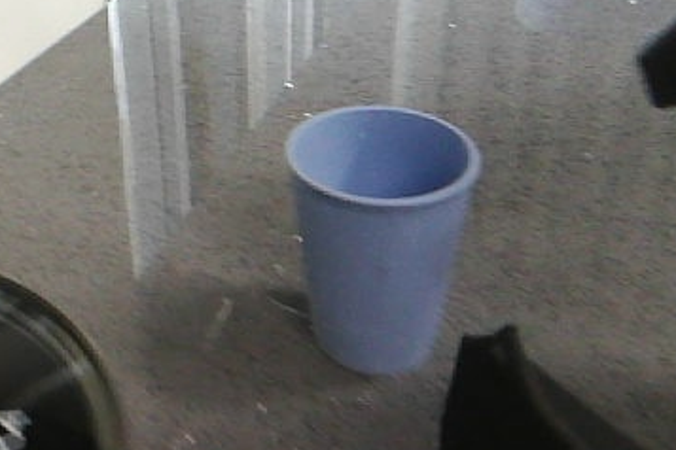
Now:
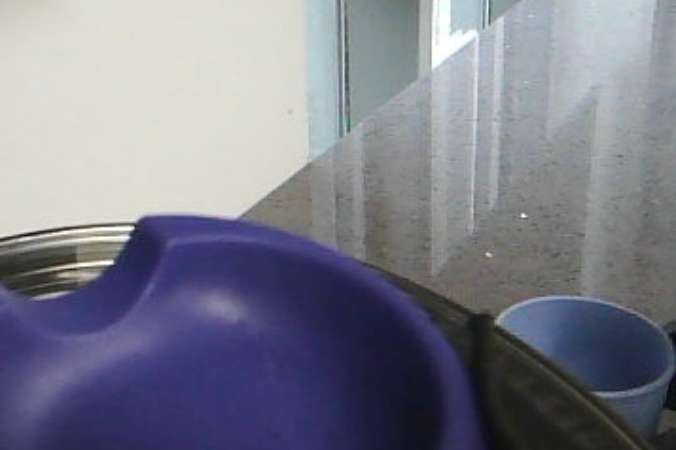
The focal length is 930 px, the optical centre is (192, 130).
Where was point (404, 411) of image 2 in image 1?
on the gripper
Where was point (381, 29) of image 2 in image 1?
out of view
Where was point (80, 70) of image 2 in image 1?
out of view
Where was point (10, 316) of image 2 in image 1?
moved
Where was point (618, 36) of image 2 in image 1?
out of view
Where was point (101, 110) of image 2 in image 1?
out of view
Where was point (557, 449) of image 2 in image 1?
on the gripper
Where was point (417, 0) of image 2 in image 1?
out of view
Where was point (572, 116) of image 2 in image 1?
out of view
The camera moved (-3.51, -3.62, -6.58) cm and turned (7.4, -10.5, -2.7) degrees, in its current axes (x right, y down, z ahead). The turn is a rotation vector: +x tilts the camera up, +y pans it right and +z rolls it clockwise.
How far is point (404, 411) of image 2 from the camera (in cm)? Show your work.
Same point in image 1: it moves with the camera, so can't triangulate
Depth by eye ≈ 8.8 cm
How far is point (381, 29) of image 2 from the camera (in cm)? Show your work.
Same point in image 1: out of view, so can't triangulate
Depth by eye ≈ 183.6 cm
